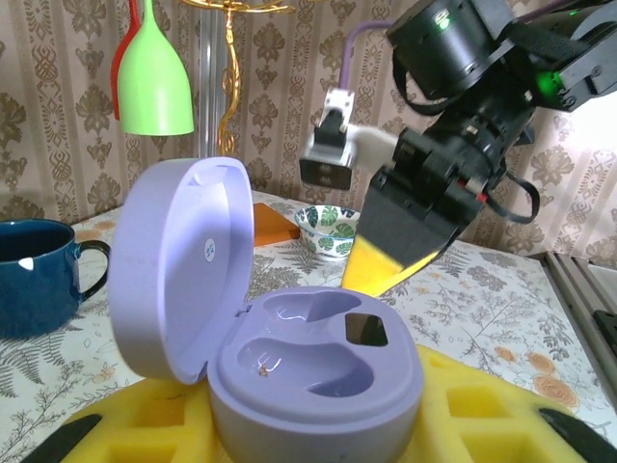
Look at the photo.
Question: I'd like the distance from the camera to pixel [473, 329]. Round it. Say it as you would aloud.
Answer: Forty-five centimetres.

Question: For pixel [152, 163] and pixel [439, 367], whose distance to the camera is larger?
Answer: Pixel [152, 163].

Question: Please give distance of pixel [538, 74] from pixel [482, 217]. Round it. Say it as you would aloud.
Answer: Fifty-two centimetres.

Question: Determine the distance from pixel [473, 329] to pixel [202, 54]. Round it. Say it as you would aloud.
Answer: Seventy-one centimetres.

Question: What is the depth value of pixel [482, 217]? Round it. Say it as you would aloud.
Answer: Seventy-three centimetres.

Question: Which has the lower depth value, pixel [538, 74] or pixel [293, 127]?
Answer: Pixel [538, 74].

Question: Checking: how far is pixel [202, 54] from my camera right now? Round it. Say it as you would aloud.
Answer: Seventy-six centimetres.

